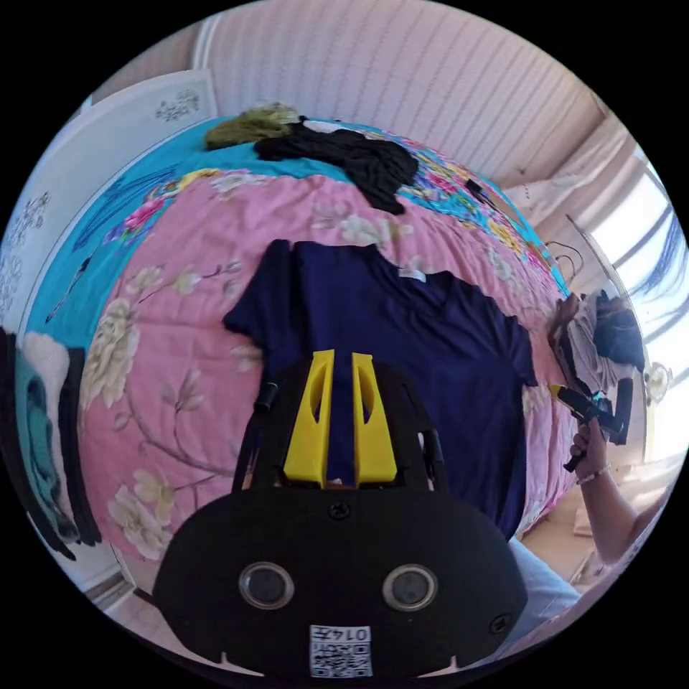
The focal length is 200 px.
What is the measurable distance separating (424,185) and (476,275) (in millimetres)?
488

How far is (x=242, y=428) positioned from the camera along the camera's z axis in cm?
21.2

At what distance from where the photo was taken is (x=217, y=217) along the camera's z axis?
30.7 centimetres

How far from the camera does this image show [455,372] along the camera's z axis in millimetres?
326

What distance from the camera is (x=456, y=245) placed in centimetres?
44.2

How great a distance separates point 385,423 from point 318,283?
26.8 cm

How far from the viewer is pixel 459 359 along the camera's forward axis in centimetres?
33.8

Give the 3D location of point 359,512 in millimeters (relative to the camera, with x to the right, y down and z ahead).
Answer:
(3, 44, 45)

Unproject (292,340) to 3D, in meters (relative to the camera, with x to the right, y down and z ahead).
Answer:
(-0.074, -0.015, 0.265)

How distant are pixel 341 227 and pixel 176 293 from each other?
1.067ft

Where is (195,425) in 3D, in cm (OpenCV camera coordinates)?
(-18.7, 9.0, 19.8)

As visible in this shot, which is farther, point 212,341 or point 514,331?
point 514,331

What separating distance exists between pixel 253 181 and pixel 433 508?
64.1 centimetres

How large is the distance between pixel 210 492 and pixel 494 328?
583 mm

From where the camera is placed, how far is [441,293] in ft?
1.246

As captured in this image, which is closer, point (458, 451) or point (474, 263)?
point (458, 451)

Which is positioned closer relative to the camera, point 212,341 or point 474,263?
point 212,341

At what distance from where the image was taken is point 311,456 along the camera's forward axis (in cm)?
6.5

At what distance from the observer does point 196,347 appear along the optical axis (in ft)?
0.769

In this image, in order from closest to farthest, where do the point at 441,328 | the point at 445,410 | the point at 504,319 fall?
the point at 445,410 → the point at 441,328 → the point at 504,319

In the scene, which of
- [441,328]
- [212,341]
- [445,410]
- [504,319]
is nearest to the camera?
[212,341]

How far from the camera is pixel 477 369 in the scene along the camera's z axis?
340 millimetres

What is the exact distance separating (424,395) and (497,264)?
509mm
